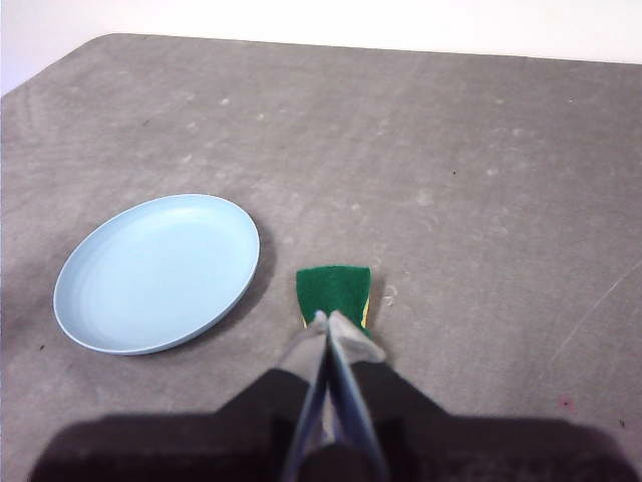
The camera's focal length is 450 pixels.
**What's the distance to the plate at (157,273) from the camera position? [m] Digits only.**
0.468

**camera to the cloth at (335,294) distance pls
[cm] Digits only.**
38.4

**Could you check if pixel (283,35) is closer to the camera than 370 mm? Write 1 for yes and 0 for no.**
0

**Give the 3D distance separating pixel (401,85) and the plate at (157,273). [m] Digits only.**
0.433

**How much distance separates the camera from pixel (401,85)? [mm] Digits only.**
666

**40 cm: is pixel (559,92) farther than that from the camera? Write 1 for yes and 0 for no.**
1

